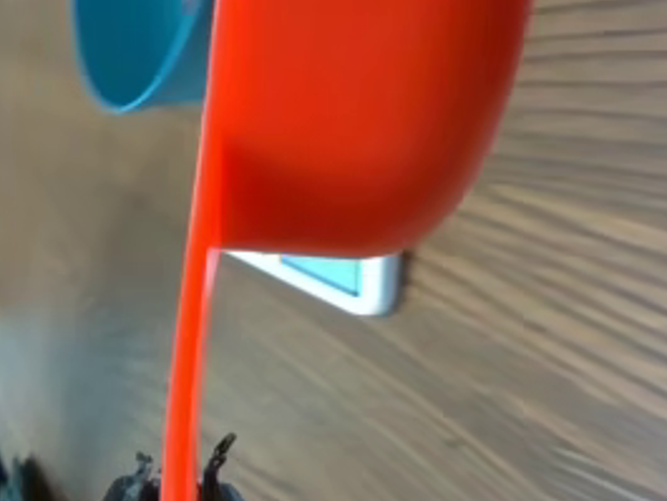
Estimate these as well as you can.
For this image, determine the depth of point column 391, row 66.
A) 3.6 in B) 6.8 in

A) 3.6 in

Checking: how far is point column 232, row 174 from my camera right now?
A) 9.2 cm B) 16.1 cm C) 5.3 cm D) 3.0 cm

A) 9.2 cm

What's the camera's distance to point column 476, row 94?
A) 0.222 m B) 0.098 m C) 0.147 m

B) 0.098 m

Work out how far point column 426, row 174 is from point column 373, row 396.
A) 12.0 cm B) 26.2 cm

B) 26.2 cm

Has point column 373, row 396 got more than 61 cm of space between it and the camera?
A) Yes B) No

B) No

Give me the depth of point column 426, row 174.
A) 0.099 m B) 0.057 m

A) 0.099 m

